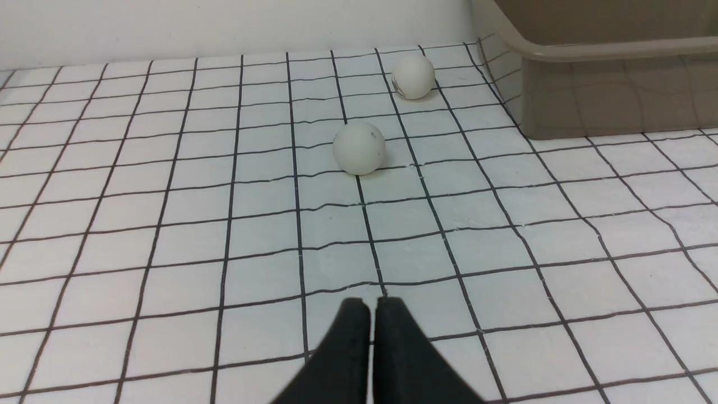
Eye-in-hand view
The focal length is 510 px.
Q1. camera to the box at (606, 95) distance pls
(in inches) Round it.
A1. 15 inches

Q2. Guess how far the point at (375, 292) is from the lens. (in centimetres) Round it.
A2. 30 centimetres

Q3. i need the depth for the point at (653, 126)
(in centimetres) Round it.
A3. 40 centimetres

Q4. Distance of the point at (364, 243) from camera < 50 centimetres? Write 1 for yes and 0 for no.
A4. 1

